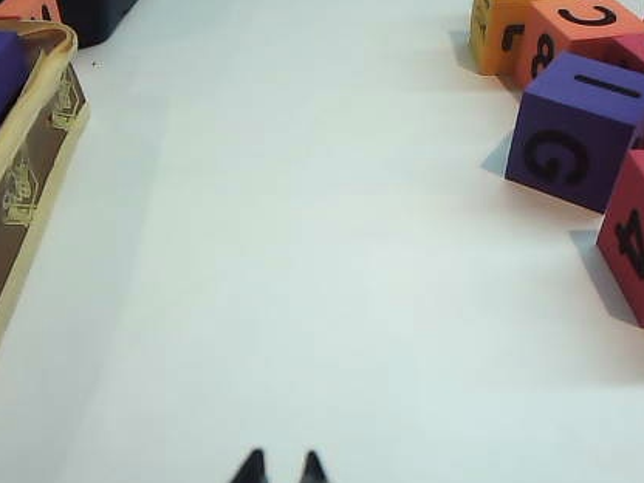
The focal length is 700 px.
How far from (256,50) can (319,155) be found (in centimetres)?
12.8

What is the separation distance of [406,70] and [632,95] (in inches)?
6.13

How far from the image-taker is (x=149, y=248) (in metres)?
0.308

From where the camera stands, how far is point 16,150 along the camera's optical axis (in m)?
0.287

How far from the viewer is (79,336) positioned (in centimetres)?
27.0

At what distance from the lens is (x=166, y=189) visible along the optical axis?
1.114ft

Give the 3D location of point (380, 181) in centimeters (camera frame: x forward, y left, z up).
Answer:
(34.5, -2.9, 3.0)

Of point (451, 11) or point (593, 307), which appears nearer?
point (593, 307)

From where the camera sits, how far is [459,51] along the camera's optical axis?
454 millimetres

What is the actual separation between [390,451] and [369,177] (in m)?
0.151

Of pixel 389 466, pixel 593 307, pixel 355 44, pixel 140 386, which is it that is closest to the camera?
pixel 389 466

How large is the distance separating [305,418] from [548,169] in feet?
0.562

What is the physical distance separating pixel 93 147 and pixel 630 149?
0.859 feet

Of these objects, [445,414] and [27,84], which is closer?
[445,414]

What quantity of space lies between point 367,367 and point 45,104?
187 millimetres

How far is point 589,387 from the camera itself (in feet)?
0.830

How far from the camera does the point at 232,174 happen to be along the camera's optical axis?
0.349 m

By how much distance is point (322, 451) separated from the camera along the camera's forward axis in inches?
9.23

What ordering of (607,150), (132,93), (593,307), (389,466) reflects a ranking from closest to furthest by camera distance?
(389,466)
(593,307)
(607,150)
(132,93)

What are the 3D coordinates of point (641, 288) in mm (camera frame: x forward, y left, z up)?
(272, -125, -18)

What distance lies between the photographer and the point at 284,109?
39.6 centimetres

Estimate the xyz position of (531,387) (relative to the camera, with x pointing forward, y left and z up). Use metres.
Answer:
(0.253, -0.075, -0.052)

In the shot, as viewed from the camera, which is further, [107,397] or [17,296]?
[17,296]
